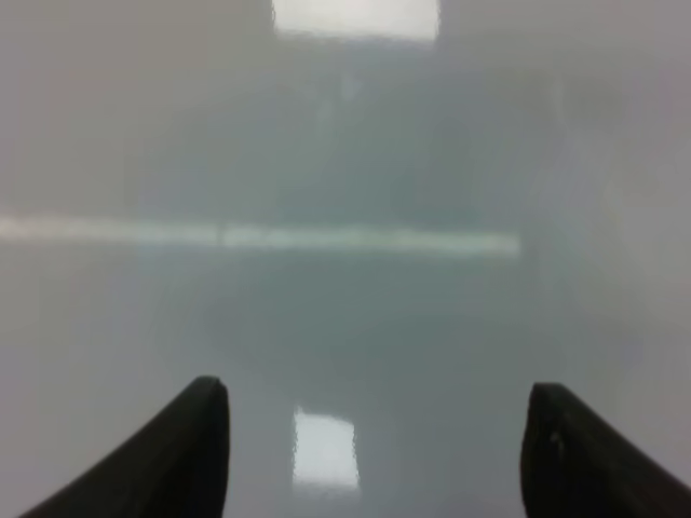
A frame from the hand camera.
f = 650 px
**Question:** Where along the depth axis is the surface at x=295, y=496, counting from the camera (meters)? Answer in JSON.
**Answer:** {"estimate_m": 0.238}

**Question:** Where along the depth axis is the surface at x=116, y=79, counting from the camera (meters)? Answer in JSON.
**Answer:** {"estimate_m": 0.223}

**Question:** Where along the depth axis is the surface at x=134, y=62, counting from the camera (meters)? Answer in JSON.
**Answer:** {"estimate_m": 0.223}

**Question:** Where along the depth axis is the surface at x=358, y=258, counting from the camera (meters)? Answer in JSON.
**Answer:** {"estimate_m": 0.228}

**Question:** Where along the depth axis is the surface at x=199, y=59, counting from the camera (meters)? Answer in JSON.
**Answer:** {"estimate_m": 0.222}

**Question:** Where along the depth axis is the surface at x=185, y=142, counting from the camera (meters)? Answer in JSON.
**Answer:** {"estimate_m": 0.225}

